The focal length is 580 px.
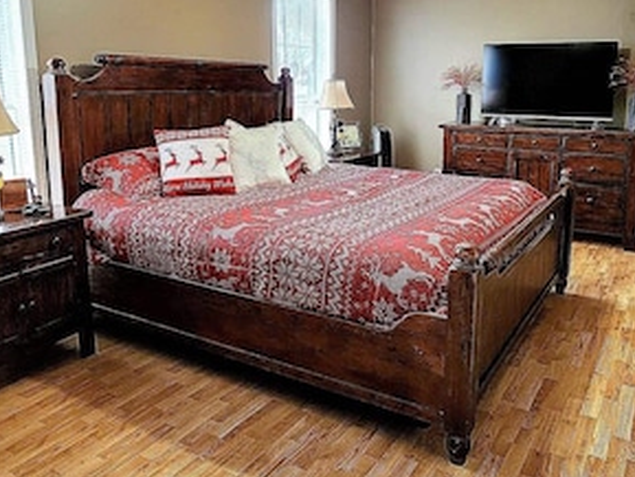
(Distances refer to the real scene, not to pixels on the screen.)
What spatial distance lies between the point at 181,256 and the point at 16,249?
2.27ft

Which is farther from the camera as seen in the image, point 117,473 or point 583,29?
point 583,29

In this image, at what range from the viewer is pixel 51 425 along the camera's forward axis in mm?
2497

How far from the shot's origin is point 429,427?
241 cm

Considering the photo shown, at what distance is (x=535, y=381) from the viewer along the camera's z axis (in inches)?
107

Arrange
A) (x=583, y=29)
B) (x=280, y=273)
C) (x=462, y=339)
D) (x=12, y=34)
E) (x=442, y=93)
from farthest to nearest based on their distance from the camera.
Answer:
(x=442, y=93) → (x=583, y=29) → (x=12, y=34) → (x=280, y=273) → (x=462, y=339)

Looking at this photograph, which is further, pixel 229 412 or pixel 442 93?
pixel 442 93

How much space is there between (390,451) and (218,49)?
120 inches

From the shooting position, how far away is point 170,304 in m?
2.85

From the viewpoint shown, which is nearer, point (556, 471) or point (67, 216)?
point (556, 471)

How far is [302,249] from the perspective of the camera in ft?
7.88

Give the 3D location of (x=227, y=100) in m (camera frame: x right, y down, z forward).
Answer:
(-0.63, -1.01, 4.11)

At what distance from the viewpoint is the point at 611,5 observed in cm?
454

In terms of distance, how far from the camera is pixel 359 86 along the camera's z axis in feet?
18.9

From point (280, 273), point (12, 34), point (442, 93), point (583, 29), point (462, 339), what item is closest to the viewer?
point (462, 339)

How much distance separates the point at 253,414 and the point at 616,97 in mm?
4070

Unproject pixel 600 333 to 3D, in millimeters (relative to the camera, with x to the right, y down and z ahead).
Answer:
(1577, 505, 3162)

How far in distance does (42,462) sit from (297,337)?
1009 millimetres

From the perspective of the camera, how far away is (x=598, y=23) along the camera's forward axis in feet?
15.2

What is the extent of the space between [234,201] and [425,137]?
319 centimetres

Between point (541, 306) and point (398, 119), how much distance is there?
3057mm

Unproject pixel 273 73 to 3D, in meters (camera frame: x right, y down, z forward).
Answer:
(-0.35, -1.37, 4.65)

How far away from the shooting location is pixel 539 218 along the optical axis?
2956 millimetres
